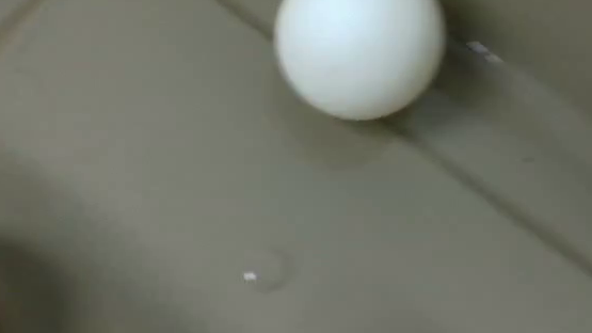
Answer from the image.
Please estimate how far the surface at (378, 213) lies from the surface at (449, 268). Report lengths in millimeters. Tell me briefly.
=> The surface at (378, 213) and the surface at (449, 268) are 22 mm apart.
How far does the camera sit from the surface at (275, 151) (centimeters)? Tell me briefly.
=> The surface at (275, 151) lies at roughly 24.4 cm from the camera.
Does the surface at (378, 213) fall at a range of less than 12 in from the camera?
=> Yep.
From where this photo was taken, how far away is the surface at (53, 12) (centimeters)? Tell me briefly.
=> Looking through the camera, the surface at (53, 12) is about 25.2 cm away.
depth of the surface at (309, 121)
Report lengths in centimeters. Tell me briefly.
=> Along the camera's viewing axis, the surface at (309, 121) is 24.7 cm out.
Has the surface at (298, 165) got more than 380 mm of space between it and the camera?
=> Nope.
